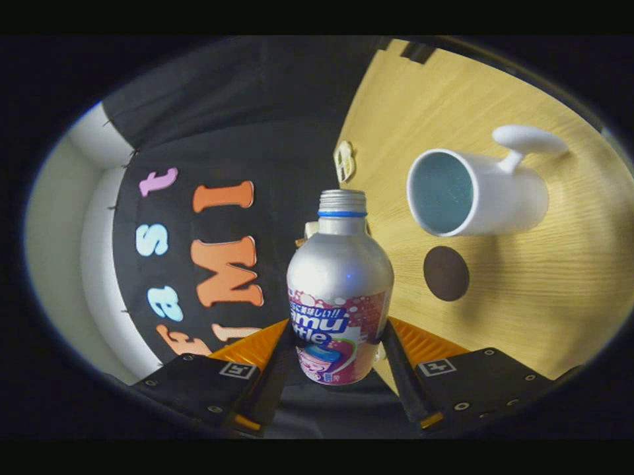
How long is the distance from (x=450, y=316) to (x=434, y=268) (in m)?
0.080

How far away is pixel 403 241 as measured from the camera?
34.2 centimetres

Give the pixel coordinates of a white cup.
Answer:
(474, 191)

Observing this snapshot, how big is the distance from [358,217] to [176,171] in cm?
90.9

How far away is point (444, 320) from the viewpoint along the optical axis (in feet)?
0.789

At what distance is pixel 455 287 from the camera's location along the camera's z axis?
217 mm

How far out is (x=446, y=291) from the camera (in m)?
0.235

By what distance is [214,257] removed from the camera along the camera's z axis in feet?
2.473

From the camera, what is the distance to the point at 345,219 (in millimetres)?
111

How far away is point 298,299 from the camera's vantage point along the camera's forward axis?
110mm

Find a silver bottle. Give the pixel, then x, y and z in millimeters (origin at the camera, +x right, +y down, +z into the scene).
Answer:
[339,290], at (10, 29, 99)

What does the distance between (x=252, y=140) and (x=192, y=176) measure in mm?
288

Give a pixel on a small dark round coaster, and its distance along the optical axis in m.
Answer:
(446, 273), 0.234 m

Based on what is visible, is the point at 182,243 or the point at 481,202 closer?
the point at 481,202

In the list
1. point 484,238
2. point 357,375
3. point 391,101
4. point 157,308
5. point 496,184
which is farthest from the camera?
point 157,308

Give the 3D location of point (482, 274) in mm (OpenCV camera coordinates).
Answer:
(167, 41, 170)

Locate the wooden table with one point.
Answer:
(550, 297)

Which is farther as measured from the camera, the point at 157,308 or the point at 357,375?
the point at 157,308

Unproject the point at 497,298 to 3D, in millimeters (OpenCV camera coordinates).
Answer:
(174, 66, 147)

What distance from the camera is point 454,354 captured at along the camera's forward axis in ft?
0.238

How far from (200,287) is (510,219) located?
907mm
